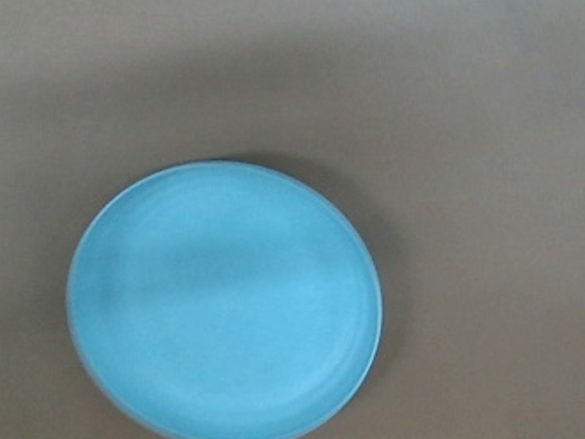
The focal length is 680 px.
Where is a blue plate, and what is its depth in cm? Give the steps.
Location: (228, 305)
Edges: (67, 305), (383, 305)
Size in the image = 383 - 67 = 316 px
Actual size ≈ 20.6 cm
Depth = focal length · actual size / size in the image = 680 · 20.6 / 316 = 44.3 cm
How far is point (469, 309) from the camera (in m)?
0.446
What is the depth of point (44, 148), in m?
0.426
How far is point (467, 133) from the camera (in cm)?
40.8
